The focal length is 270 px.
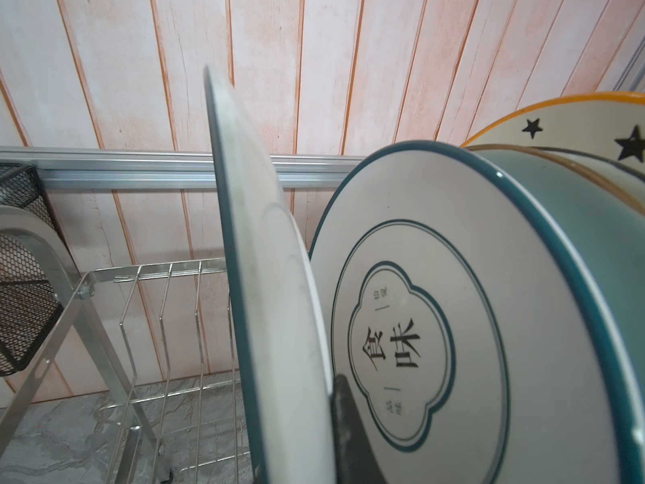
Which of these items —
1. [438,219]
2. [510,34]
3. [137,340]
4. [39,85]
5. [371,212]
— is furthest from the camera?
[137,340]

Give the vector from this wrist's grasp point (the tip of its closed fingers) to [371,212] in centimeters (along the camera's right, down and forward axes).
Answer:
(2.9, -6.6, 6.4)

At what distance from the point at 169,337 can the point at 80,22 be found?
39.8 cm

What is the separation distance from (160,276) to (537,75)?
53.2 centimetres

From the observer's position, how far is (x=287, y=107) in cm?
32.6

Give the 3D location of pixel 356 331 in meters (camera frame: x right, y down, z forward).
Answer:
(0.023, 0.056, 0.182)

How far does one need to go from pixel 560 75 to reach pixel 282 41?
402 millimetres

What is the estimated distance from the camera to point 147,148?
0.309 metres

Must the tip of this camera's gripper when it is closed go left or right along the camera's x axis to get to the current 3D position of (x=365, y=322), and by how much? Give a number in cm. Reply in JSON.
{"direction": "right", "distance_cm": 2.7}

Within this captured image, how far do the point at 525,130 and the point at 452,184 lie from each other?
104 mm

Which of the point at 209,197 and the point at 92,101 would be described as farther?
the point at 209,197

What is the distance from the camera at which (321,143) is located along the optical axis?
35.9 centimetres

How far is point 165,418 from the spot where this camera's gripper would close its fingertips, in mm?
484

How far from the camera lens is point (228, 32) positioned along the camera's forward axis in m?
0.275

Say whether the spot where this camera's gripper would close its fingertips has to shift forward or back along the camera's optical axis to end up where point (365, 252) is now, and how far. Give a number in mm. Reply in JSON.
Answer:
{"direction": "forward", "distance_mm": 73}

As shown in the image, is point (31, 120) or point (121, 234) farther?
point (121, 234)

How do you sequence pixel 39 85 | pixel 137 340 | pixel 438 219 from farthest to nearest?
pixel 137 340 → pixel 39 85 → pixel 438 219

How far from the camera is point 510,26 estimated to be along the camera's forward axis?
34.2 centimetres

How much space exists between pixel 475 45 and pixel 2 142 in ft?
1.787

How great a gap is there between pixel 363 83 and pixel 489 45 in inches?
6.87

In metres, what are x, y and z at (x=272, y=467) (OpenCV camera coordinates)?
(-0.010, 0.043, 0.056)

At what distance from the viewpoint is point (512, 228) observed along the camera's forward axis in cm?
8.6

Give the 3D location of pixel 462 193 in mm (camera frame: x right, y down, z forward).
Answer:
(52, -17, 101)

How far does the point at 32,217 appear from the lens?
15.6 centimetres

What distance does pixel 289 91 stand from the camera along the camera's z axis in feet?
1.041

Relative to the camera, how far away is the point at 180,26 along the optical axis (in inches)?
10.33

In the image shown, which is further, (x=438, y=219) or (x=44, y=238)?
(x=44, y=238)
